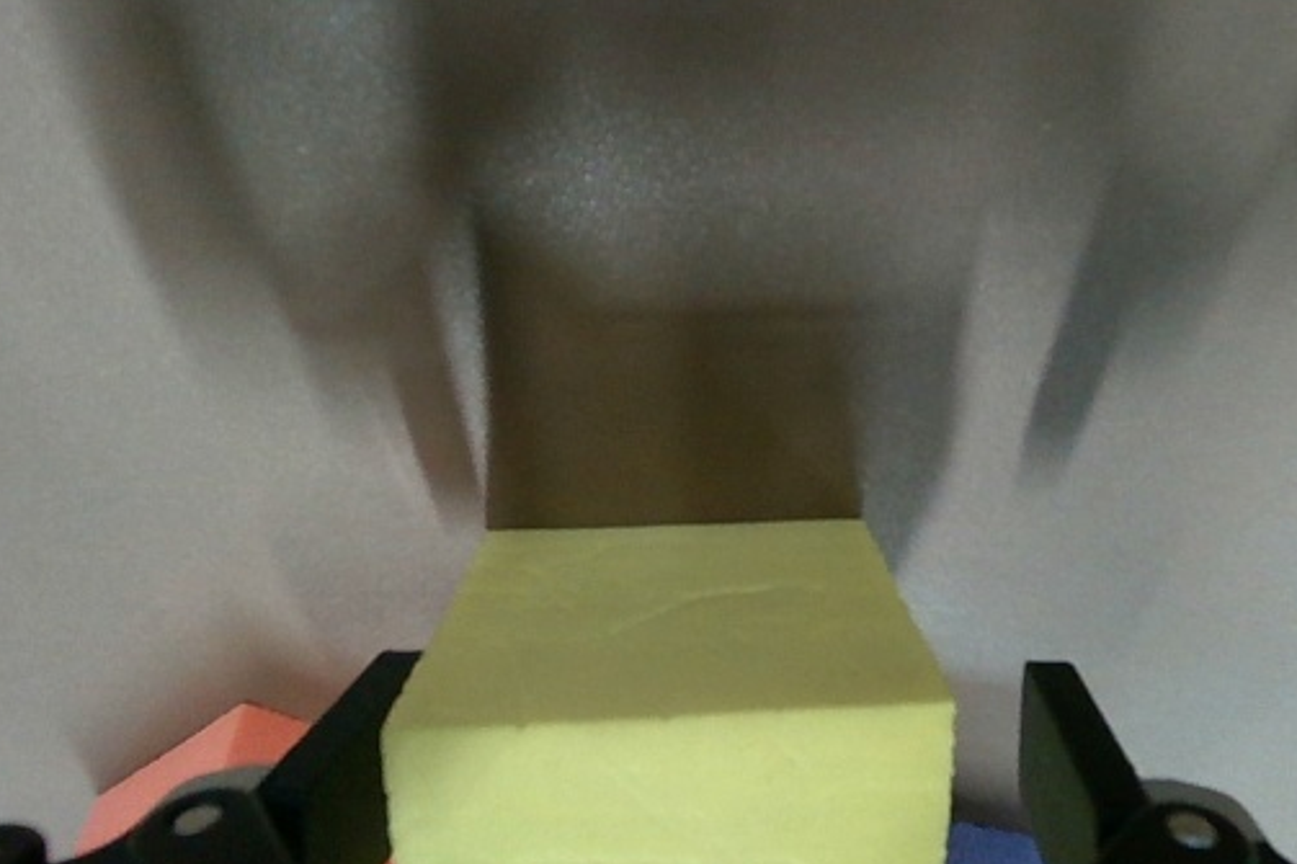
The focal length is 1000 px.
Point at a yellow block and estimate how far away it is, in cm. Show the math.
Position in the image: (661, 733)
Endpoints: (385, 731), (950, 731)
Size in pixels = 950 − 385 = 565 px
Actual size ≈ 6.3 cm
Distance = focal length × actual size ÷ size in pixels = 1000 × 6.3 ÷ 565 = 11.2 cm
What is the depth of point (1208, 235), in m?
0.136
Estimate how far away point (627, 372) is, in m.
0.144
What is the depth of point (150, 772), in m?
0.207
